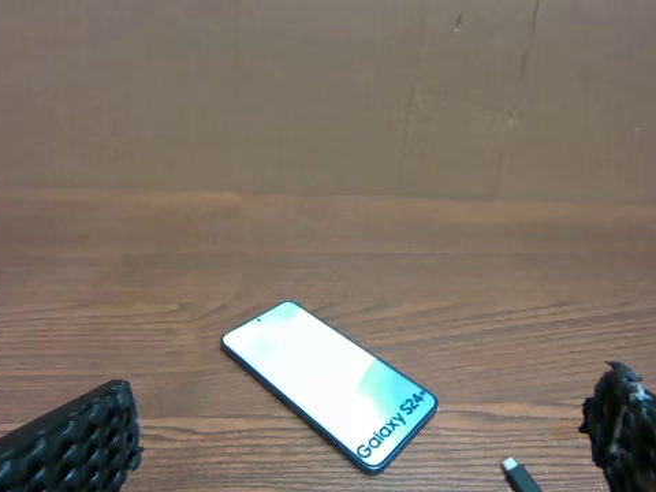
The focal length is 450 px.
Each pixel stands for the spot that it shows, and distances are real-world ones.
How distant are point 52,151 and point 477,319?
21.31 inches

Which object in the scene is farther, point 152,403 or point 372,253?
point 372,253

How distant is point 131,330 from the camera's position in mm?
362

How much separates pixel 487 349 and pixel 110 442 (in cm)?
32.8

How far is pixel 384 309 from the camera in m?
0.40

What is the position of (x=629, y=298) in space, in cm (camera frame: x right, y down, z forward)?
(31.0, 5.4, 43.7)

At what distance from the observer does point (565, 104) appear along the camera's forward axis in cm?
58.9

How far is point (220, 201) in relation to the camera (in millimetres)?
578

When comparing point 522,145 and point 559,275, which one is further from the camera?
point 522,145

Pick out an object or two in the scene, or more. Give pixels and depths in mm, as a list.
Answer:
- cardboard wall (351, 94): 565 mm

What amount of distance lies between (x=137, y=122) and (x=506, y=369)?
0.50 metres

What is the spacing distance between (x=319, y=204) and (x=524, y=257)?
262mm

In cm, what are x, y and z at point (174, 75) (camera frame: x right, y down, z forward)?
(-18.3, -20.4, 53.9)

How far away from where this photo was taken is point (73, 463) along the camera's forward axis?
3.10 inches

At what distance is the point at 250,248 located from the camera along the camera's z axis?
483 millimetres

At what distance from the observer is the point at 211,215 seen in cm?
54.2

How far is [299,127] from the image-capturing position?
0.58 metres

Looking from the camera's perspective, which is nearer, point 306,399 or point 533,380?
point 306,399
